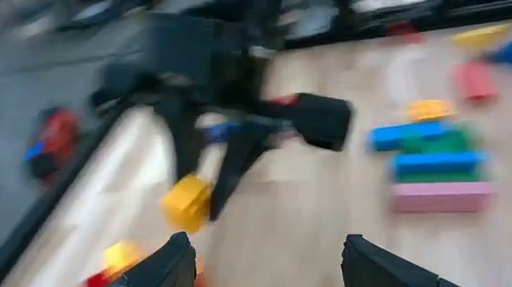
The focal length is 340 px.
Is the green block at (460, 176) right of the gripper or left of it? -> right
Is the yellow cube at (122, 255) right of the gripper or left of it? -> left
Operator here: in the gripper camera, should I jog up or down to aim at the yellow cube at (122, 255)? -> down
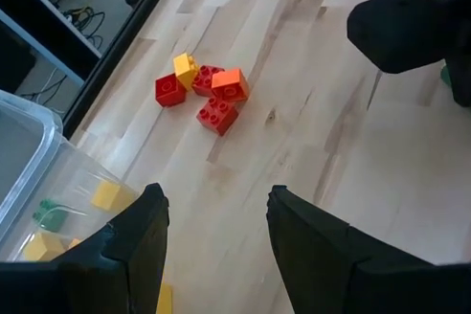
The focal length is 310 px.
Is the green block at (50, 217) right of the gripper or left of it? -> left
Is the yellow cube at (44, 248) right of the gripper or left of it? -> left
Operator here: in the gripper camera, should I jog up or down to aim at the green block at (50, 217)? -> down
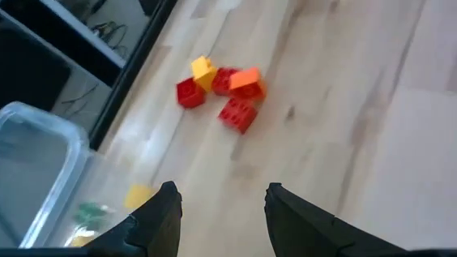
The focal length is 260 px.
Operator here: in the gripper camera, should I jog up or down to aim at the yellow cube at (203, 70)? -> up
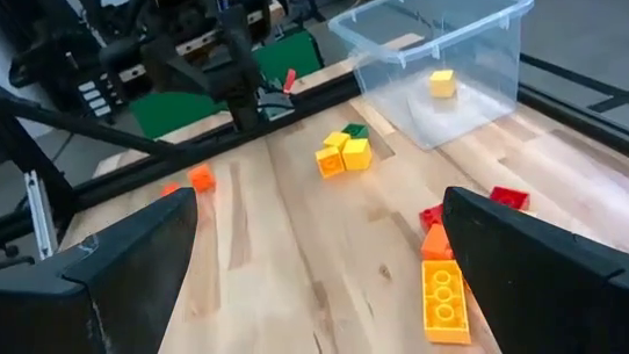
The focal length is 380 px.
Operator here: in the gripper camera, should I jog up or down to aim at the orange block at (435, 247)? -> down
